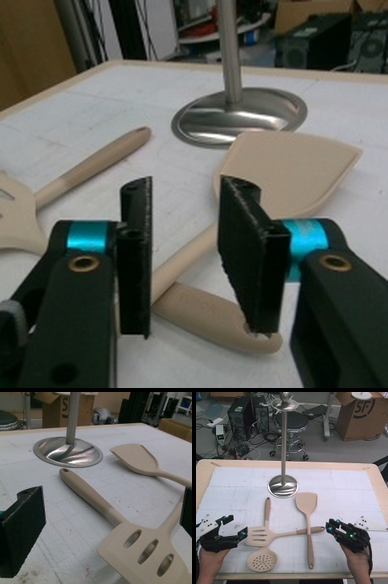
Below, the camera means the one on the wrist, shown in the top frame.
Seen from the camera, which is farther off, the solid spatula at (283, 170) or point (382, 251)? the solid spatula at (283, 170)
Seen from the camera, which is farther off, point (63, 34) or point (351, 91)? point (63, 34)
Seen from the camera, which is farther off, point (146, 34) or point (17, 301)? point (146, 34)
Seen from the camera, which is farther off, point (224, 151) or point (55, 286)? point (224, 151)
